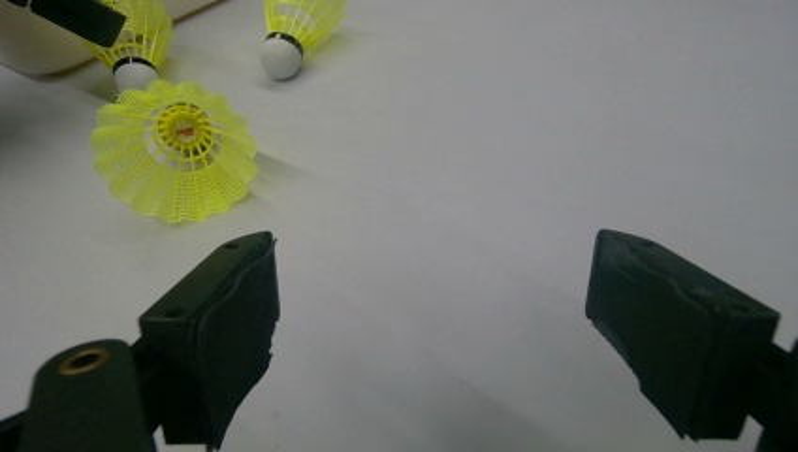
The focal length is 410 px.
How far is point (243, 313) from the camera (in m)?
0.077
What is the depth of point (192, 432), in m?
0.066
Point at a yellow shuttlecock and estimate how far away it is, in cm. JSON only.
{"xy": [174, 144], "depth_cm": 20.7}
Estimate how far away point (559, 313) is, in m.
0.146
